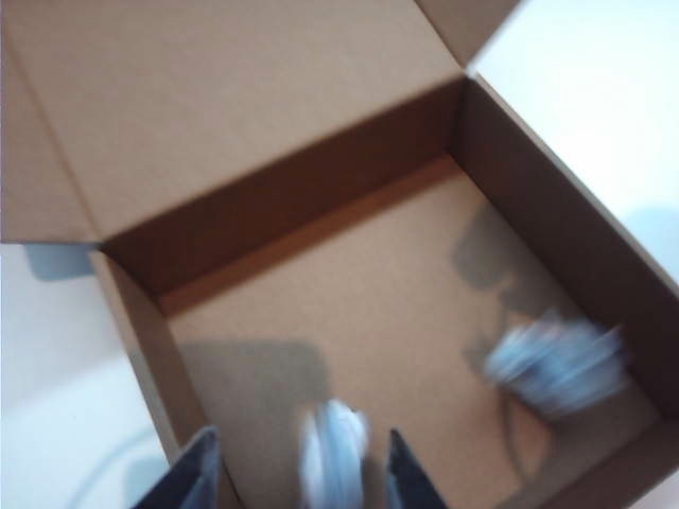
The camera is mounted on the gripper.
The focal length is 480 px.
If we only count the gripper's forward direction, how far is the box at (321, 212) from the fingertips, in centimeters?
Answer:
19.6 cm
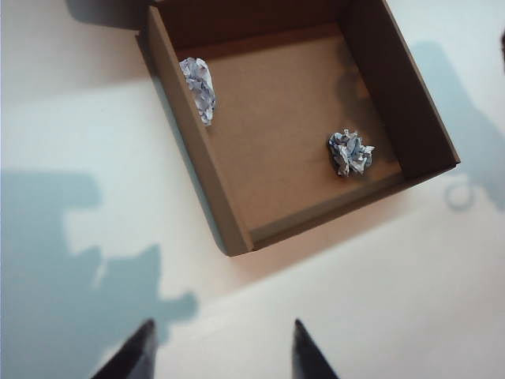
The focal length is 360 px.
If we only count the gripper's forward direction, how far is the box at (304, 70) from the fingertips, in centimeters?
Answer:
30.4 cm
